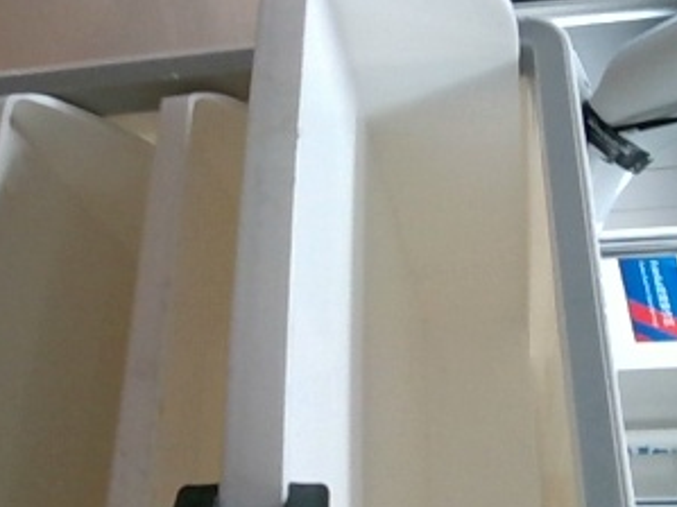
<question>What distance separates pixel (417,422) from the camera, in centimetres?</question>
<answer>33.8 centimetres</answer>
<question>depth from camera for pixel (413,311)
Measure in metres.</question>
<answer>0.348 metres</answer>
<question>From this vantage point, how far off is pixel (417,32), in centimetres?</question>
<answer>28.3 centimetres</answer>
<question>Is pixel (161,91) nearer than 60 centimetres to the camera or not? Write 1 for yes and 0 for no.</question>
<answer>1</answer>
